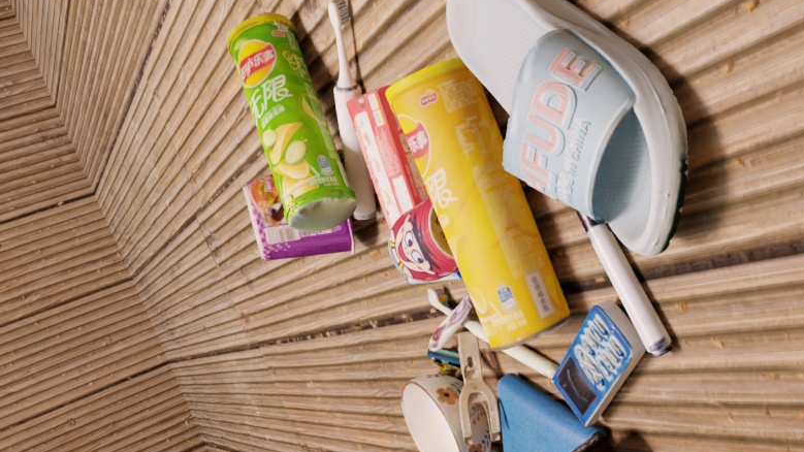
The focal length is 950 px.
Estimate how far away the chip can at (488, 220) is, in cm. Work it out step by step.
Edge pixels: (423, 68), (535, 335)
True size across the view ≈ 21.9 cm
Apparent size = sqrt((535 - 423)^2 + (335 - 68)^2) = 290 px
Depth = focal length * true size / apparent size = 950 * 21.9 / 290 = 71.7 cm
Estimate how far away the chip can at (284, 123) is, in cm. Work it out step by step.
Edge pixels: (256, 15), (326, 229)
True size across the view ≈ 22.3 cm
Apparent size = sqrt((326 - 256)^2 + (229 - 15)^2) = 225 px
Depth = focal length * true size / apparent size = 950 * 22.3 / 225 = 94.2 cm
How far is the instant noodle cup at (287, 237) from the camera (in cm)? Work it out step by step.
Edge pixels: (251, 223), (350, 223)
True size across the view ≈ 10.5 cm
Apparent size = 350 - 251 = 99 px
Depth = focal length * true size / apparent size = 950 * 10.5 / 99 = 100.8 cm
